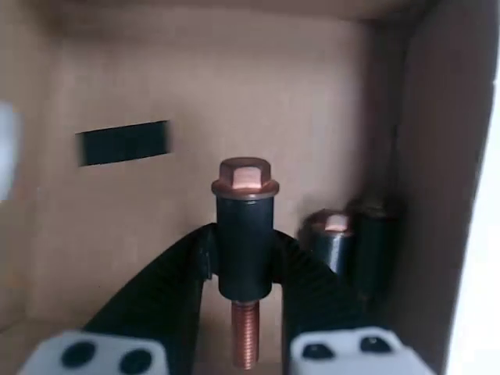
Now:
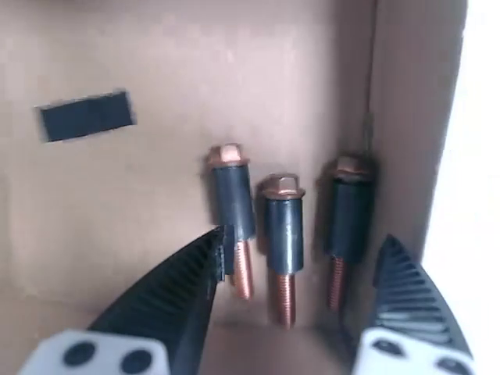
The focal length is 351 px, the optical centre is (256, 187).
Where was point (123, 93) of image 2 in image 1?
[163, 121]
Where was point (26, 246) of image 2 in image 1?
[50, 266]
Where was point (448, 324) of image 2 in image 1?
on the gripper
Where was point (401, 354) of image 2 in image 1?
on the gripper
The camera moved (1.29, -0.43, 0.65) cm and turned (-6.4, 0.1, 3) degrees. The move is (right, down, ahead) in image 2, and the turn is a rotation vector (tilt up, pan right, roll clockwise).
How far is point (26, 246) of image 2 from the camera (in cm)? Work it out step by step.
Match in image 1: (50, 266)
Lens distortion: small
With the camera's turn undone = (50, 266) rotated by (6.4, -0.1, -3) degrees = (57, 236)
Parallax in x = 57 − 26 = 31 px
Pixels from centre = 57 − 256 = -199 px
Depth = (focal length × move right − pixels from centre × move ahead) ÷ parallax = (351 × 1.29 − (-199) × 0.65) ÷ 31 = (452.79 − (-129.35)) ÷ 31 = 582.14 ÷ 31 = 18.8 cm
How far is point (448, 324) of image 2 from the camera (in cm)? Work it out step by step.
Match in image 1: it moves with the camera, so can't triangulate
Estimated depth ≈ 8.6 cm
